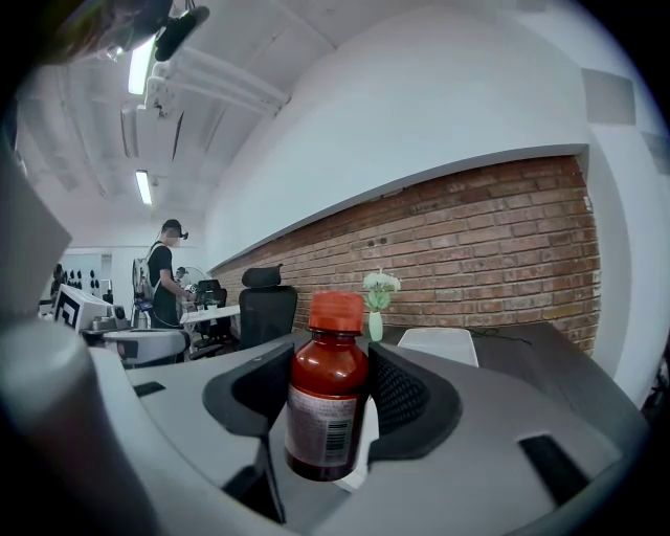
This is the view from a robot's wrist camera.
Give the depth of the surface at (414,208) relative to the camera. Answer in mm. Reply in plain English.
Seen from the camera, the surface at (414,208) lies at a depth of 698 mm.
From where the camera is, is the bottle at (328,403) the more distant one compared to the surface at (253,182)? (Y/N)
N.
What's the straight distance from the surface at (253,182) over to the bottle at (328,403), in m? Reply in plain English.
The estimated distance from the bottle at (328,403) to the surface at (253,182) is 1.957 m.
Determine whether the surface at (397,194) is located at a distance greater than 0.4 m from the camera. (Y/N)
Y.
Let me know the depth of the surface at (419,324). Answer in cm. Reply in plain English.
The camera sees the surface at (419,324) at a depth of 69.6 cm.
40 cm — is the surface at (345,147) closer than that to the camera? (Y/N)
N.
